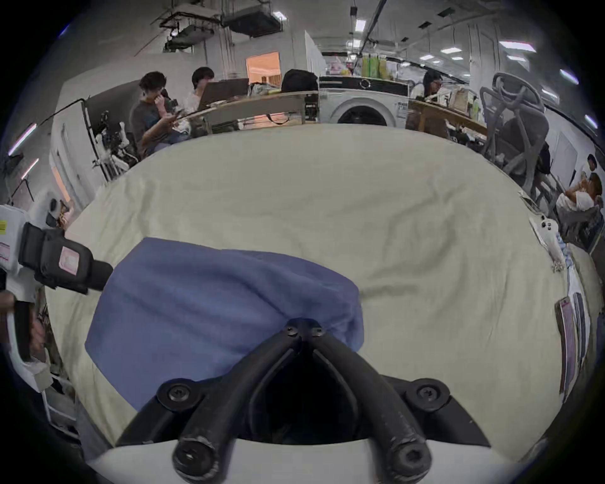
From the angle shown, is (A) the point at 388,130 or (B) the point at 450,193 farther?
(A) the point at 388,130

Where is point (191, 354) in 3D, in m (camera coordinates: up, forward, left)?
(-0.119, 0.143, 0.118)

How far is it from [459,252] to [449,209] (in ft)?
0.297

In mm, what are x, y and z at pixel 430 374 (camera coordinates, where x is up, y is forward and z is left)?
(-98, 85, -95)

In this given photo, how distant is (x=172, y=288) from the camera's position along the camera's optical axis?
0.175 m

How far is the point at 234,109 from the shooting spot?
3.105 ft

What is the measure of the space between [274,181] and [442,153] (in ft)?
1.812

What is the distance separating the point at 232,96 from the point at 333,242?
151.6cm

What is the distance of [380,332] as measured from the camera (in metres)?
0.116

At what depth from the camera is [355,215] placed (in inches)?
8.19

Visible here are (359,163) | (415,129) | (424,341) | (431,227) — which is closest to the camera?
(424,341)

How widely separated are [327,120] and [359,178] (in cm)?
101.6

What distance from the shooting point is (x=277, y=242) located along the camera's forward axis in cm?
18.5

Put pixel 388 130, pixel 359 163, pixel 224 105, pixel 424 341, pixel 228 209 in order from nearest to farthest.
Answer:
pixel 424 341 < pixel 228 209 < pixel 359 163 < pixel 388 130 < pixel 224 105

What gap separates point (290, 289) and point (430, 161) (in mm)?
454

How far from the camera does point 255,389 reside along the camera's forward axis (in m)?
0.073

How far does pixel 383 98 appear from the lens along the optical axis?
0.802m

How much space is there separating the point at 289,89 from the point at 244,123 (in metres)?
0.834

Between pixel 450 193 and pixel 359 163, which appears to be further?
pixel 359 163

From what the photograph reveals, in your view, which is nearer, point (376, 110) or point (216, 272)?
point (216, 272)

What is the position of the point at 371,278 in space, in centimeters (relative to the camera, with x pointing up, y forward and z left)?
(-3.2, 14.9, -6.0)

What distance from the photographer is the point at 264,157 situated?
1.235 feet

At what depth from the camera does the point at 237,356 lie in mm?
146
